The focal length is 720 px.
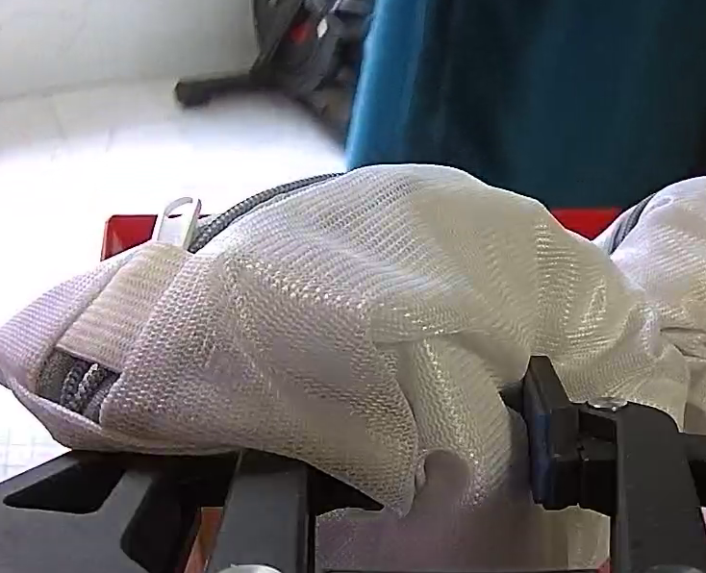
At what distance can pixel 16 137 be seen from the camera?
166.9 centimetres

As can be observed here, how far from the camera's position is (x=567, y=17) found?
0.474 m

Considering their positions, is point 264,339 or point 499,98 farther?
point 499,98

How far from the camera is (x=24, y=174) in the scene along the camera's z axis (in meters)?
1.549

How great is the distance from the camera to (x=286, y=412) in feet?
0.293

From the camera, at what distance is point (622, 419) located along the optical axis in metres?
0.091

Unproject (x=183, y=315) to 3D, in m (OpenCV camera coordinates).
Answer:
(-0.022, 0.004, 0.092)

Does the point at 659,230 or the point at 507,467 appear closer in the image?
the point at 507,467

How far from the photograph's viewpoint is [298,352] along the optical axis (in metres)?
0.092

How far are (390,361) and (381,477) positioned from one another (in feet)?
0.051

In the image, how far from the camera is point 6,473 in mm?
369

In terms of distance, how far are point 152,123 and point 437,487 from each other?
182.2 centimetres

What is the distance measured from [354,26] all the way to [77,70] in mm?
970

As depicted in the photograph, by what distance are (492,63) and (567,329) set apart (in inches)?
16.10

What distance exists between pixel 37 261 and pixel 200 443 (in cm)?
137.6

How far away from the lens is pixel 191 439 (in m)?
0.088

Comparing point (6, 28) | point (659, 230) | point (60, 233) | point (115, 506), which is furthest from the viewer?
point (6, 28)

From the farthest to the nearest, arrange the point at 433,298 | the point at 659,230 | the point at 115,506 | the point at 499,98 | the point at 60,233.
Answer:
1. the point at 60,233
2. the point at 499,98
3. the point at 659,230
4. the point at 433,298
5. the point at 115,506

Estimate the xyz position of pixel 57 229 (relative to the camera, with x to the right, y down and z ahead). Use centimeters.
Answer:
(-61.7, -10.3, 140.3)

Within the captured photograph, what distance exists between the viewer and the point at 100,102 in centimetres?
184.7

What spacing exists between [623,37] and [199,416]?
0.491 metres

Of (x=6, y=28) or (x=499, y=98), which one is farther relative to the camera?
(x=6, y=28)

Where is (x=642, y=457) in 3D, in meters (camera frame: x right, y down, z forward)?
(0.034, 0.021, 0.079)
